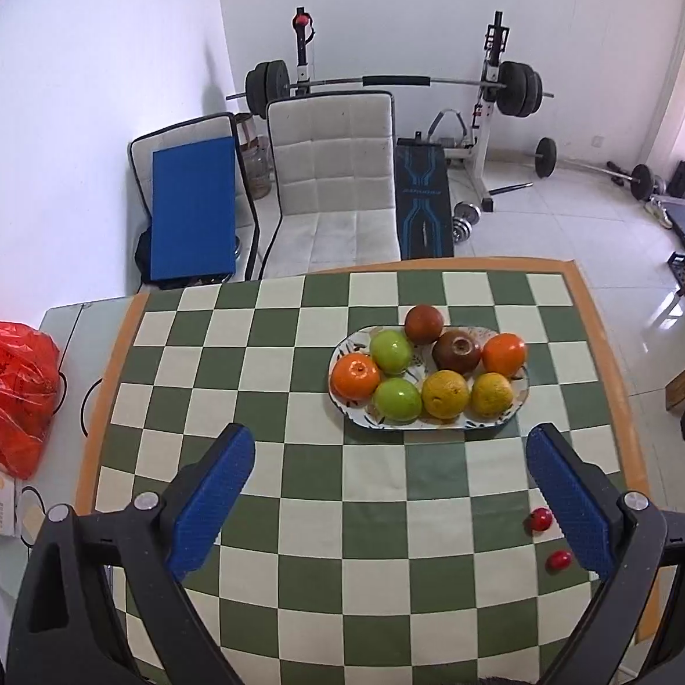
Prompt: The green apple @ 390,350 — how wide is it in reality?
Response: approximately 4.9 centimeters

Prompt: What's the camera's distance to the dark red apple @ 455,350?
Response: approximately 44.4 centimeters

